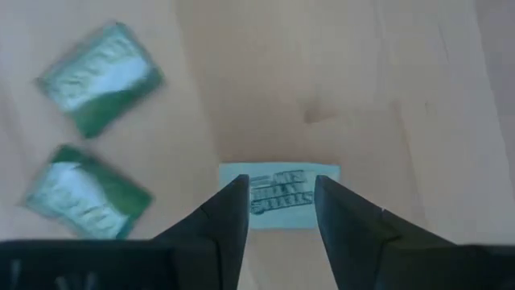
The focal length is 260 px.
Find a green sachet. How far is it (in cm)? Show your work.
Position in the image: (81, 194)
Endpoints: (43, 171), (132, 227)
Size in pixels = √((132 - 43)² + (227 - 171)²) = 105 px
Real size ≈ 5.3 cm
Distance = focal length · real size / size in pixels = 260 · 5.3 / 105 = 13.1 cm
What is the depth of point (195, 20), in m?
0.125
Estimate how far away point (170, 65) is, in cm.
12.7
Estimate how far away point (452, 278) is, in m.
0.040
